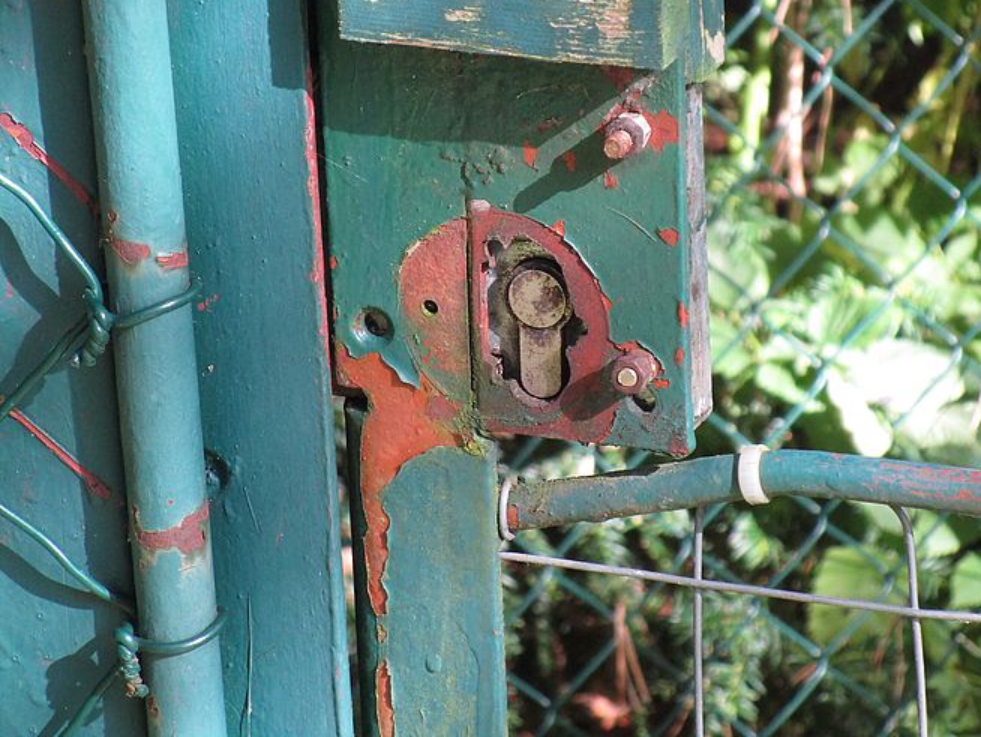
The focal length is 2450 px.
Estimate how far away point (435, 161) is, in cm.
63.1
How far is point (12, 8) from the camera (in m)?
0.621
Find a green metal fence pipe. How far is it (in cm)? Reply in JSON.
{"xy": [858, 485], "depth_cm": 68.6}
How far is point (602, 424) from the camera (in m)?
0.642
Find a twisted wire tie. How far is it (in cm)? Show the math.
Position in the image: (155, 649)
Opposite edges: (117, 667), (225, 620)
Apparent size = √((225 - 117)² + (667 - 620)²) = 118 px
True size ≈ 3.1 cm
Depth = focal length × true size / apparent size = 2450 × 3.1 / 118 = 64.4 cm
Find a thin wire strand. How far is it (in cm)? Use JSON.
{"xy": [864, 605], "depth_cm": 68.9}
